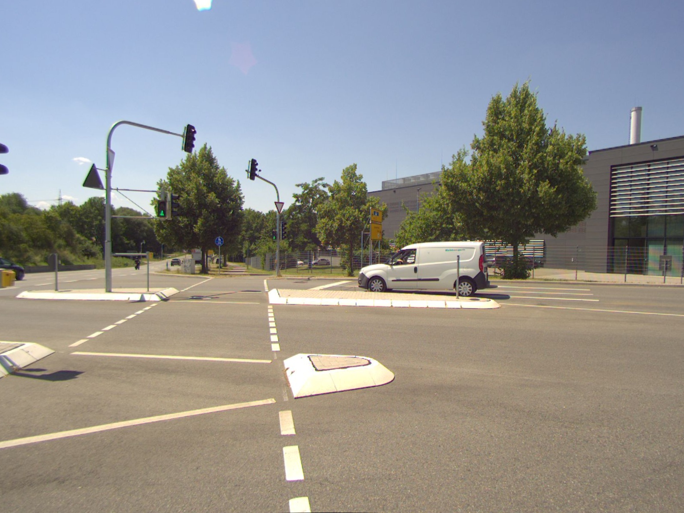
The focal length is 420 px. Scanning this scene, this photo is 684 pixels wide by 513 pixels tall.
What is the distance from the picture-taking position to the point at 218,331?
7.80 m

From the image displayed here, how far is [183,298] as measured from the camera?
1244 cm

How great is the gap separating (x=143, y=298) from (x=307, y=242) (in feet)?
113

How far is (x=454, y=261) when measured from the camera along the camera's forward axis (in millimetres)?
12594

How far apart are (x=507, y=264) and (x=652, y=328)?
14848mm

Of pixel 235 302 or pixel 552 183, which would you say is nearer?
pixel 235 302

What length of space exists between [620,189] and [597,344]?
134ft

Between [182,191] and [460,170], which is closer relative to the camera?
[460,170]

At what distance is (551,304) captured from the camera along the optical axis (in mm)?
11952

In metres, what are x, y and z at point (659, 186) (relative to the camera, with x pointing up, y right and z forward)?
(5.99, 28.14, 38.05)

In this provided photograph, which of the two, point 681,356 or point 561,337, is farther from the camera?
point 561,337

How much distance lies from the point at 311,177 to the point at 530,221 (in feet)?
91.9

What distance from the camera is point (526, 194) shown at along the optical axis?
20.4 metres

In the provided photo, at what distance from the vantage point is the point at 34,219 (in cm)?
5744

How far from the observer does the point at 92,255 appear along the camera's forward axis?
78.2m

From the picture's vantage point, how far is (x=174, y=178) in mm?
37141

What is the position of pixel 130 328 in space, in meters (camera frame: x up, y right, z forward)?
(-1.30, -3.97, 7.78)

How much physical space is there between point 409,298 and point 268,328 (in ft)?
17.1

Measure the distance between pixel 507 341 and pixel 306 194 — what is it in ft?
140

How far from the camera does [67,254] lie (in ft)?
204

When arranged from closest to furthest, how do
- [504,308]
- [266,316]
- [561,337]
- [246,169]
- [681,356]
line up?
[681,356]
[561,337]
[266,316]
[504,308]
[246,169]

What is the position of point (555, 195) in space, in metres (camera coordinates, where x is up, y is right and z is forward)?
(2.78, 10.03, 20.12)

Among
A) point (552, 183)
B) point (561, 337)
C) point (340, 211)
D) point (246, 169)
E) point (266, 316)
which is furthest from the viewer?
point (340, 211)
